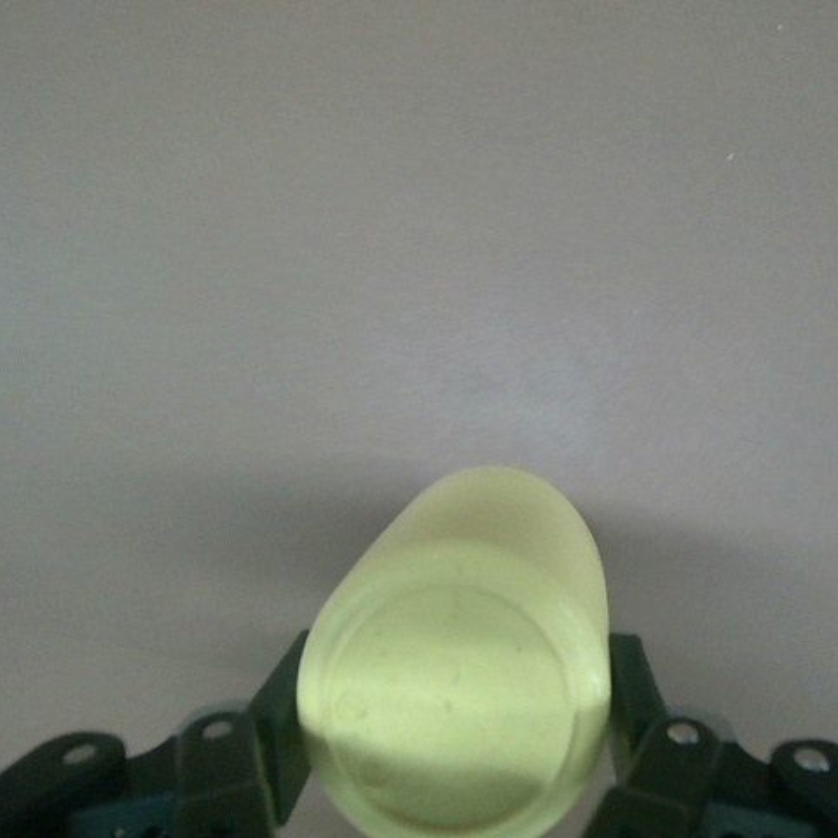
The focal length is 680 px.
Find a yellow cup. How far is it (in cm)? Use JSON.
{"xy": [454, 671], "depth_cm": 11.7}
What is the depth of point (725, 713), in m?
0.232
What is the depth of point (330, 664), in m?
0.119
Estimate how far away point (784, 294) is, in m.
0.242
